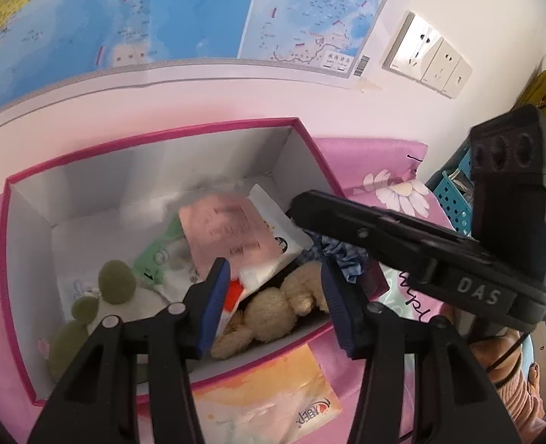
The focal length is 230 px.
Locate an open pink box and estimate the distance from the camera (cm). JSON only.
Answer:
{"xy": [152, 135], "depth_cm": 15.2}

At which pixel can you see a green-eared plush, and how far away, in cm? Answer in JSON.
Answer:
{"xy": [110, 282], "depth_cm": 11.8}

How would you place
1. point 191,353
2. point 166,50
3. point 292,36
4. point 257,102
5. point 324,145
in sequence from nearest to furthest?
point 191,353, point 166,50, point 292,36, point 257,102, point 324,145

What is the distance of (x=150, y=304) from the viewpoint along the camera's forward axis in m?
0.139

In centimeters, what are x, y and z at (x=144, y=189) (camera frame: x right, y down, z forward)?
(-12.8, -3.0, 20.3)

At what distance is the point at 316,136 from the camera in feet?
0.956

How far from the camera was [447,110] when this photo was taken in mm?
338

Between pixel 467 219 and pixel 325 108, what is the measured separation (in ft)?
2.339

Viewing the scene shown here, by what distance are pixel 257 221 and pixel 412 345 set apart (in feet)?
0.514

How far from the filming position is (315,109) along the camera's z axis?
24.8cm

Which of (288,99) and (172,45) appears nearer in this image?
(172,45)

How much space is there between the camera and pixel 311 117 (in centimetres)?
25.9

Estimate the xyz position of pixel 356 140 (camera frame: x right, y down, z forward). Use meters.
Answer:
(0.125, -0.120, 0.316)

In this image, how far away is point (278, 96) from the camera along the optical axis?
0.214m

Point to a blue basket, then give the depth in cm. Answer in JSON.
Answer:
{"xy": [453, 199], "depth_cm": 63.2}

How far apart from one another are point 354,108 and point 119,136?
10.98 inches

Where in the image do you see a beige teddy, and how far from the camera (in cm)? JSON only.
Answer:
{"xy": [276, 312], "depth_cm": 16.0}

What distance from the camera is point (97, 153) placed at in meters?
0.135

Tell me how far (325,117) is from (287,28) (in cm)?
13.7

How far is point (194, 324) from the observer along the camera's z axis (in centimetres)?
7.4

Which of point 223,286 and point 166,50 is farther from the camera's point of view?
point 166,50

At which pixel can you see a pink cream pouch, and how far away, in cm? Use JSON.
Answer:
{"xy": [227, 233], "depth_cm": 18.4}

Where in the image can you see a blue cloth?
(340, 256)
